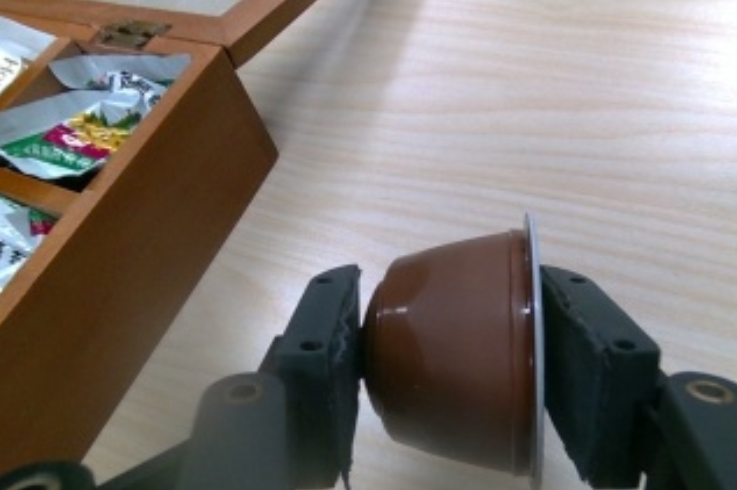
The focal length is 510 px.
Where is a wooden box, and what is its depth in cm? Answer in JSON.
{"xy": [15, 402], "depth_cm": 13.2}
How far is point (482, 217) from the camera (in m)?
0.176
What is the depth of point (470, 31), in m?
0.223
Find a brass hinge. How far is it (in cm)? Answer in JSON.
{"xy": [129, 35], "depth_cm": 17.6}
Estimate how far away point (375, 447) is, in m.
0.145
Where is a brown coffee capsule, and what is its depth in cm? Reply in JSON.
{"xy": [454, 312], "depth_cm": 8.8}
